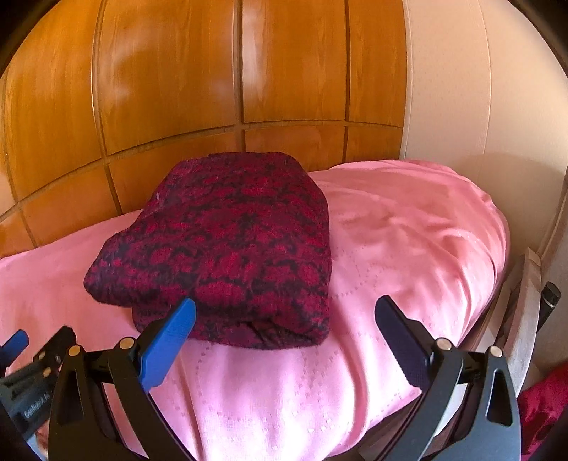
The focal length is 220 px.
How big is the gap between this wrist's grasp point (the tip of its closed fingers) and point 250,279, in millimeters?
25

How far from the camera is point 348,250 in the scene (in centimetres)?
30.0

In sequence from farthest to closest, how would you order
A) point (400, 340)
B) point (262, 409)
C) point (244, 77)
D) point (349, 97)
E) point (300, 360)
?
point (349, 97)
point (244, 77)
point (300, 360)
point (262, 409)
point (400, 340)

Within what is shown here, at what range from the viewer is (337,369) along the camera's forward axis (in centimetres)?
16.3

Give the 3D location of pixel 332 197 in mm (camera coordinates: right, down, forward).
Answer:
(106, -79, 460)

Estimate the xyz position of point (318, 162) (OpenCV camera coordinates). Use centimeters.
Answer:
(12.7, -25.7, 74.7)

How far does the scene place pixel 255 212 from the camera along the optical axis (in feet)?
0.583

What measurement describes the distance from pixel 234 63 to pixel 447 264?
0.681 meters

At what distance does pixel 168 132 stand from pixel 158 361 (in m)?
0.581

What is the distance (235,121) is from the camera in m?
0.550

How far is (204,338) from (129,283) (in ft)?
0.265

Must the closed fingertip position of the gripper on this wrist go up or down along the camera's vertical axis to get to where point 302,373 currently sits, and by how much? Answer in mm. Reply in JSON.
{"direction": "down", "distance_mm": 85}

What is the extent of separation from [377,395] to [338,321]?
0.090m

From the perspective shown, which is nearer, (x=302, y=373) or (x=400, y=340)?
(x=400, y=340)

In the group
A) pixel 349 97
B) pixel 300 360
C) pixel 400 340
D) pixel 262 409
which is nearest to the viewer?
pixel 400 340

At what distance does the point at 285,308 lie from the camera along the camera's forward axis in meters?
0.133

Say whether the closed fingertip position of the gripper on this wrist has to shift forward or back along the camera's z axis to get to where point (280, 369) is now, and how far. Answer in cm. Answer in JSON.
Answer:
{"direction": "forward", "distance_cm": 3.5}

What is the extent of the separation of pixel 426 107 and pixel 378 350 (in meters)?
1.062

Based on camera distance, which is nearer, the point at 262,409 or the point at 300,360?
the point at 262,409

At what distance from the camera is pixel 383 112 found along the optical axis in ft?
2.521

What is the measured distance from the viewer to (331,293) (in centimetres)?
23.5

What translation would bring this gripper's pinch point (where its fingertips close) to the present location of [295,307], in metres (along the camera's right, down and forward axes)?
(0.007, 0.011, 0.006)

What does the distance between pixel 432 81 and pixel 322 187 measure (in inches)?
32.46

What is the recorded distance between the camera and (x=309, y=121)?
65.1cm

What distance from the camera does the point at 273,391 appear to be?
14.7 cm

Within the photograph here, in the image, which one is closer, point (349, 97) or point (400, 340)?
point (400, 340)

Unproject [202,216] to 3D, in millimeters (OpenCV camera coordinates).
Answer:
(-67, -14, 172)
